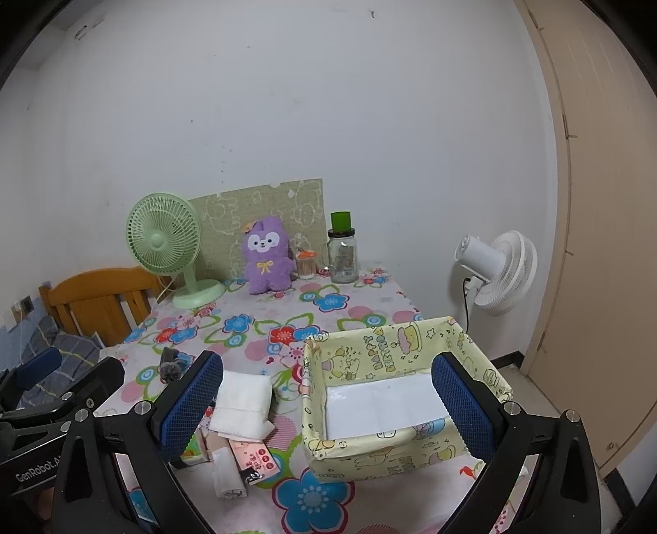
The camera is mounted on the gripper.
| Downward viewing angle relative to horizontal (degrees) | 20 |
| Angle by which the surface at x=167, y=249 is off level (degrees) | 76 |
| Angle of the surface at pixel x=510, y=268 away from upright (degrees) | 28 |
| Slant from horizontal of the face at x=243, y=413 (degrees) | 26 |
